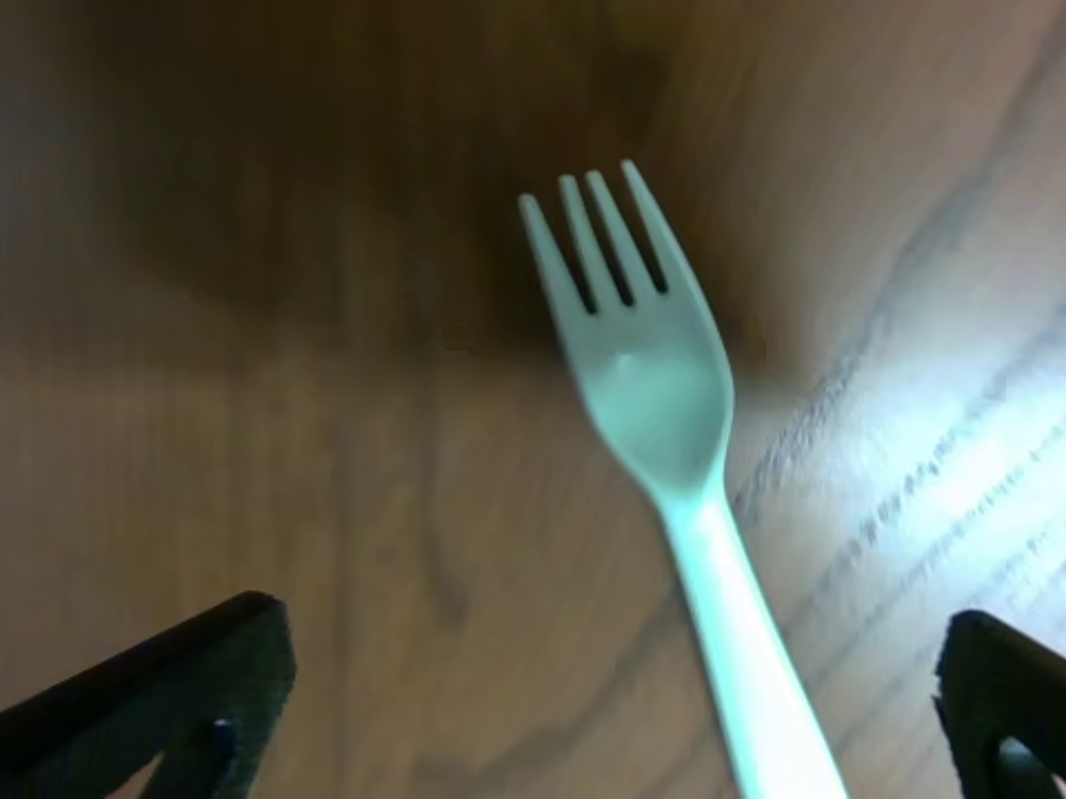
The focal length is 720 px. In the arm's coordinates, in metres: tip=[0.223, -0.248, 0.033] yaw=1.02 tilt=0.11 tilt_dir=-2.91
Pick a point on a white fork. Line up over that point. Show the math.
White fork: at (647, 358)
Spot straight below the gripper: (628, 496)
Error right in the picture ≈ 0.003 m
Error up in the picture ≈ 0.029 m
Picture right, in the arm's axes = (cos(yaw), sin(yaw)) = (cos(1.02), sin(1.02)) = (0.523, 0.852)
Picture up, in the arm's axes = (-sin(yaw), cos(yaw)) = (-0.852, 0.523)
Move = error right * picture right + error up * picture up = 0.003 * (0.523, 0.852) + 0.029 * (-0.852, 0.523) = (-0.023, 0.018) m
New position = tip + move = (0.223, -0.248) + (-0.023, 0.018) = (0.200, -0.230) m
Length of the move = sqrt((-0.023)^2 + 0.018^2) = 0.029 m
Lined up before moving (within 0.02 m)? 0.029 >= 0.02, so no
